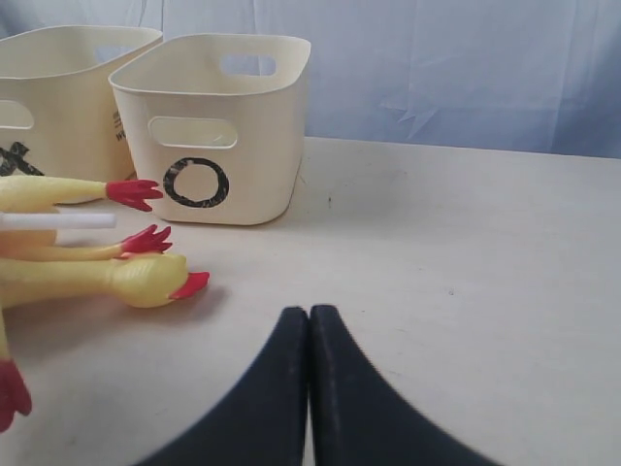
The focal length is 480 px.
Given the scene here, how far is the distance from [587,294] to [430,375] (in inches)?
6.77

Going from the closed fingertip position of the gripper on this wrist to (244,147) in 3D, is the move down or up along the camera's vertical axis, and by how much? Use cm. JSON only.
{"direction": "up", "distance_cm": 9.1}

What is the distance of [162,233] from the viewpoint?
0.41 m

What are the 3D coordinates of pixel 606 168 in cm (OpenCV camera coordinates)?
(37.6, -5.6, 61.1)

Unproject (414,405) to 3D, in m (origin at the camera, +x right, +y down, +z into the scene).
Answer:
(0.069, 0.126, 0.315)

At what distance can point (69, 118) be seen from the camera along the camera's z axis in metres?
0.48

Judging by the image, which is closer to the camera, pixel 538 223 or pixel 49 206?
pixel 49 206

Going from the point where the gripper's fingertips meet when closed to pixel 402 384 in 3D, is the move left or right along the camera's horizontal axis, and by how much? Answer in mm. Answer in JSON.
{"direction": "right", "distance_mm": 64}

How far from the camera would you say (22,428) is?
0.985 feet

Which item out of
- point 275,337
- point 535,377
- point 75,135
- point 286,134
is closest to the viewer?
point 275,337

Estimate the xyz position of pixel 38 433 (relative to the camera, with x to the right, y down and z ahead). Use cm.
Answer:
(-16.8, 13.6, 29.8)

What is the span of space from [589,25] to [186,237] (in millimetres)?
604

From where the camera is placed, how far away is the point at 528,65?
0.70m

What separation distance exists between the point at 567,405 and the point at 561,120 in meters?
0.54

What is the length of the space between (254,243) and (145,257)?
4.60 inches

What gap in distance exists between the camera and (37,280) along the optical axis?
34.9 centimetres

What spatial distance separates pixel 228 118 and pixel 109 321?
0.19m

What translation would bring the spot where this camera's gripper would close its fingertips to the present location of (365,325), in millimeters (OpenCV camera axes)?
(44, 56, 255)

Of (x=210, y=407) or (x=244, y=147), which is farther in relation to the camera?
(x=244, y=147)

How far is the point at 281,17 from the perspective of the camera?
73.9cm

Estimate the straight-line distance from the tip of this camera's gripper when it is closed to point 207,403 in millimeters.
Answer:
227

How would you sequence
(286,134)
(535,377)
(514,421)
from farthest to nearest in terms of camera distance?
(286,134), (535,377), (514,421)

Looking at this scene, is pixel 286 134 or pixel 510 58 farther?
pixel 510 58

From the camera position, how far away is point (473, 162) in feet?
2.06

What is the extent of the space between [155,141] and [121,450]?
0.26 metres

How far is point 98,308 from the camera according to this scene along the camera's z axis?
39.2 cm

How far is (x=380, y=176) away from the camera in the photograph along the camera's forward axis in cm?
59.2
